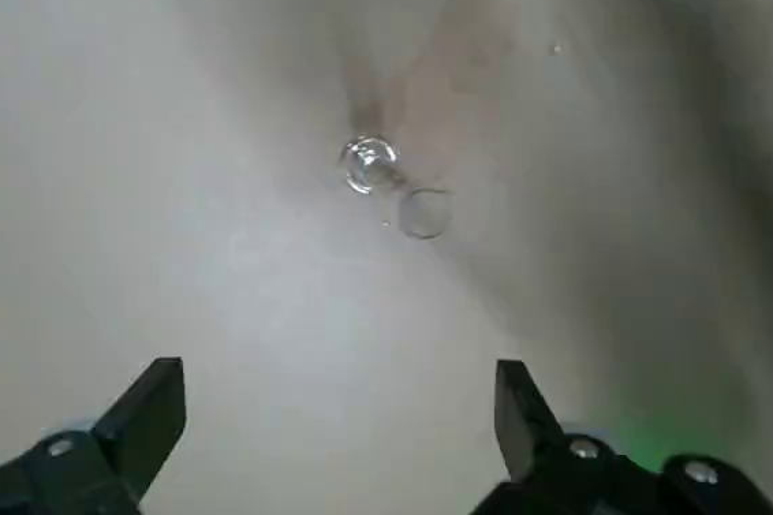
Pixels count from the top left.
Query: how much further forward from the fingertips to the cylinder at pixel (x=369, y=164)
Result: Approximately 0.389 metres
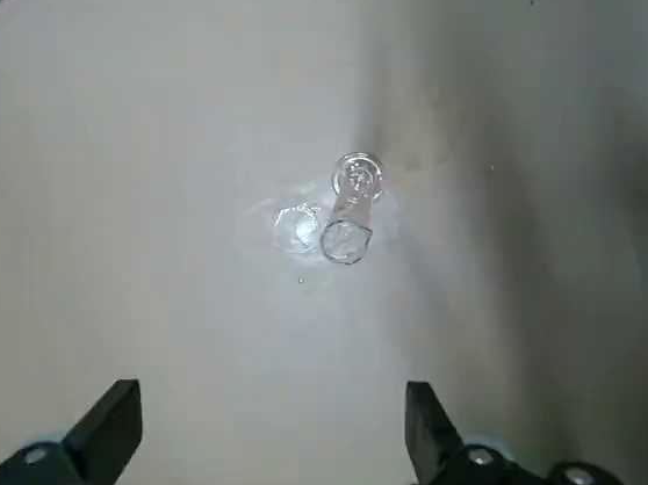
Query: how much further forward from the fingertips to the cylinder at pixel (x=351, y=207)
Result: Approximately 0.372 metres
